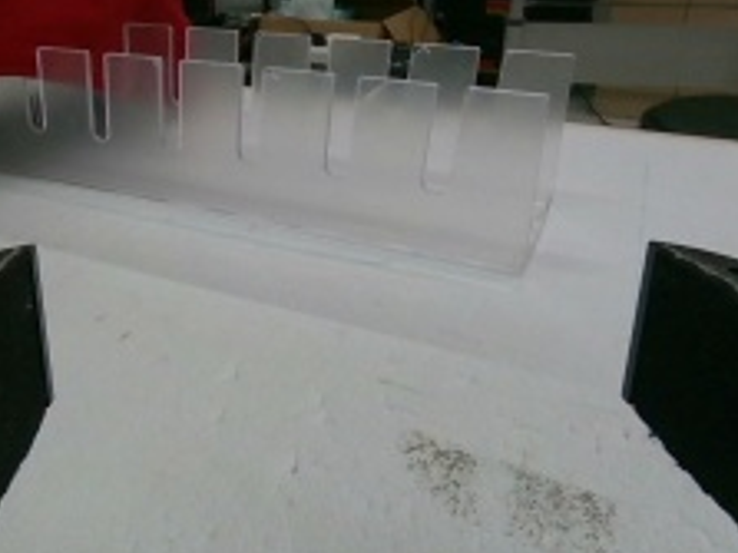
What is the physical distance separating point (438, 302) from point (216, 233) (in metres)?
0.098

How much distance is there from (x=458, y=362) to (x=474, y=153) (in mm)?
75

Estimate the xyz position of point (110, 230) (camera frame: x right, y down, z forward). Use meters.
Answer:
(-0.108, -0.019, 0.290)

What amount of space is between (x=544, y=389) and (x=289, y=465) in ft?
0.252

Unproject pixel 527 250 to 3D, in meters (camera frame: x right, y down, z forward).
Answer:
(0.055, -0.010, 0.265)

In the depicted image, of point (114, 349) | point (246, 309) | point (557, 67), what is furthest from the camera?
point (557, 67)

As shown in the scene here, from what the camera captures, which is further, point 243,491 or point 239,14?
point 239,14

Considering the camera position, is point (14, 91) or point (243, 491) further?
point (14, 91)

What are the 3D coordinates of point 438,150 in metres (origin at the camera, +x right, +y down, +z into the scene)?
(0.023, -0.044, 0.256)

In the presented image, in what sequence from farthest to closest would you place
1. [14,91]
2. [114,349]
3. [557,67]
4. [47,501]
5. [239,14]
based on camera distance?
[239,14] → [14,91] → [557,67] → [114,349] → [47,501]

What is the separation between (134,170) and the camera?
0.310m

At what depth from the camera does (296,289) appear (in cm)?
25.4

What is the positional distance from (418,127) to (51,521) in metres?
0.170

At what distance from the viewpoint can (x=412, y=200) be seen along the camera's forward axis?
26.9cm

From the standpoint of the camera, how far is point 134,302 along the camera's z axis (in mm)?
241

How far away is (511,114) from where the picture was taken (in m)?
0.244

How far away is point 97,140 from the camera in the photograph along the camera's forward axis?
1.014 feet

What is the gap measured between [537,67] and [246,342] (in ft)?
0.519

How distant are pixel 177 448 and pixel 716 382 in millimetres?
131

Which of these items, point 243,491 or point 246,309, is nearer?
point 243,491

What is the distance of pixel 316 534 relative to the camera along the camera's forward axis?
0.161 meters

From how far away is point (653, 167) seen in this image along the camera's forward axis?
373mm

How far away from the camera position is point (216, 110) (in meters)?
0.280
